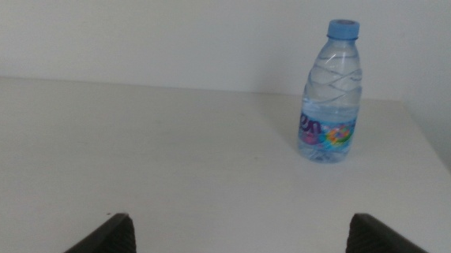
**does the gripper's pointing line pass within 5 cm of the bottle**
no

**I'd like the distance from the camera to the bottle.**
39.1 cm

